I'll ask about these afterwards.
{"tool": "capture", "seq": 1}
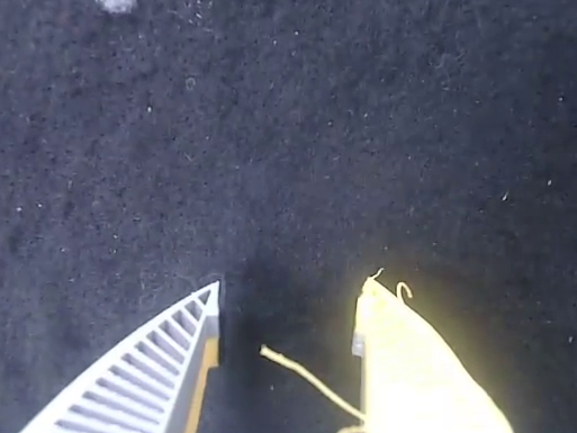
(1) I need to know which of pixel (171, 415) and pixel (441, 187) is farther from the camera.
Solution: Pixel (441, 187).
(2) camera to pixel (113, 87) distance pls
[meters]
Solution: About 0.144 metres.
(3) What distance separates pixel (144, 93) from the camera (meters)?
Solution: About 0.144 metres.
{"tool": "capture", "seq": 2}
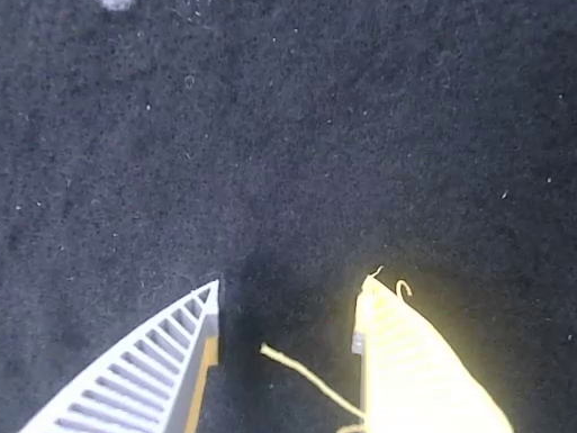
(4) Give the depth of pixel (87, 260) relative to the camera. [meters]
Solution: About 0.141 metres.
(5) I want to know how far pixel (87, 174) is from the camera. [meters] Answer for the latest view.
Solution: About 0.143 metres.
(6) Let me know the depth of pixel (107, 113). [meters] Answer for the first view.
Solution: About 0.144 metres.
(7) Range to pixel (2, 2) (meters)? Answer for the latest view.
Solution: About 0.145 metres.
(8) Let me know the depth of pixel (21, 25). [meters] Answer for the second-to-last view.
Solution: About 0.145 metres.
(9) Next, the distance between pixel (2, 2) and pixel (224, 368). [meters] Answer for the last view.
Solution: About 0.121 metres.
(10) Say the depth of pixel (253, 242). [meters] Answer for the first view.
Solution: About 0.142 metres.
